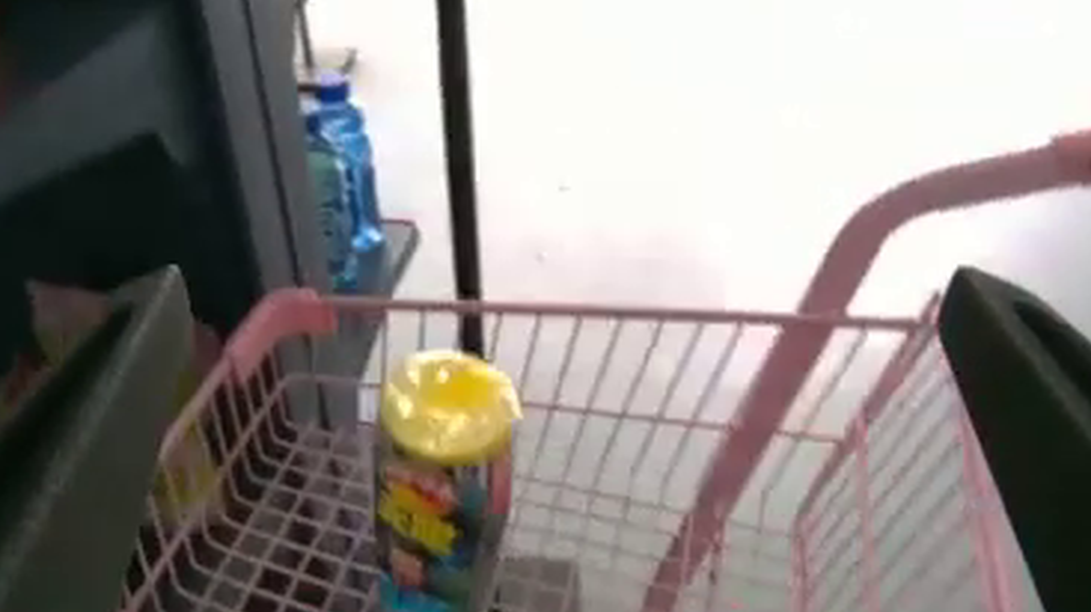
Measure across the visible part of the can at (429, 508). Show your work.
Actual span: about 7.2 cm
Edges: (375, 503), (508, 516)
Span in the image = sqrt((508 - 375)^2 + (516 - 503)^2) = 134 px
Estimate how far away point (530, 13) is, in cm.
315.5
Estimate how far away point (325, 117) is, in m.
1.055
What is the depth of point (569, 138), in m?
2.553
